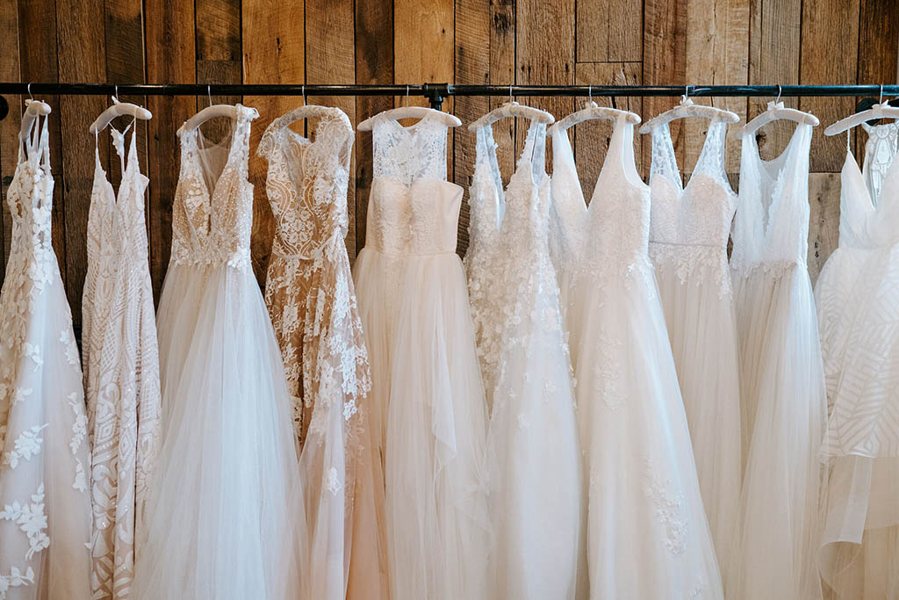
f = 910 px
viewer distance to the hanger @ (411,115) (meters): 3.34
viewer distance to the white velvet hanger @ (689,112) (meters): 3.35
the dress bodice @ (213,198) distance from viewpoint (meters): 3.20
